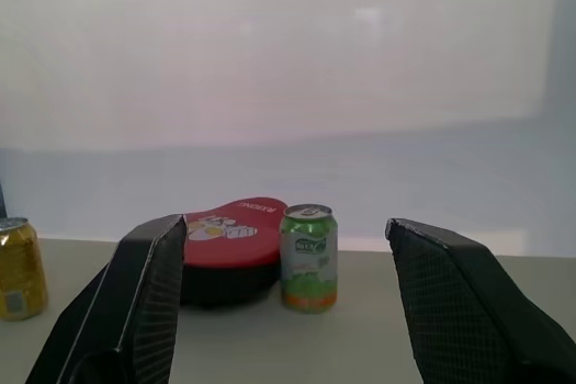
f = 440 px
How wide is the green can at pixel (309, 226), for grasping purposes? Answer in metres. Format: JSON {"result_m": 0.061}
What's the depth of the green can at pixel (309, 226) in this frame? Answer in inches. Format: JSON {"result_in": 18.0}
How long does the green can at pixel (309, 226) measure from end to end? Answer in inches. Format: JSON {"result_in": 4.7}
